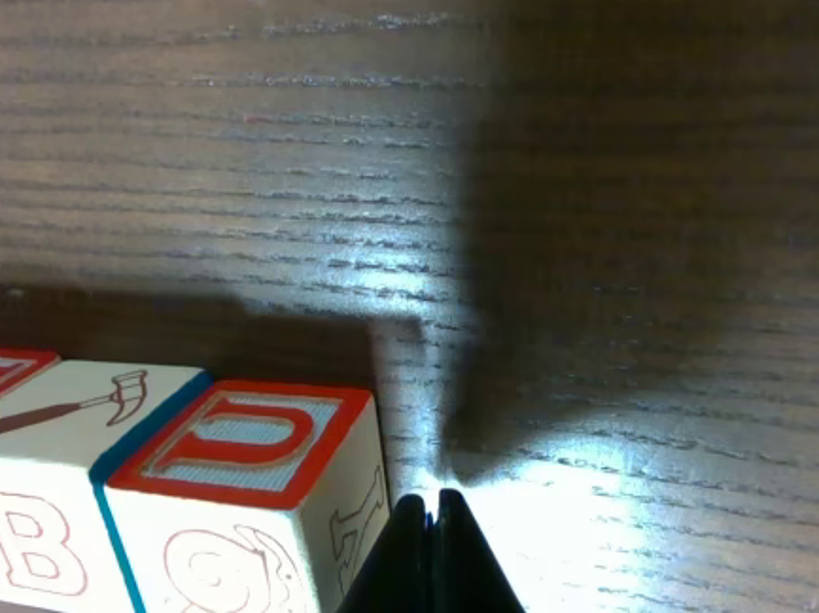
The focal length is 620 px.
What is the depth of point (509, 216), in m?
0.082
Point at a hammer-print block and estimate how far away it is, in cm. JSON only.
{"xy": [29, 456], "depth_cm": 8.6}
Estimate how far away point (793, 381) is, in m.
0.081
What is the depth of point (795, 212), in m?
0.073
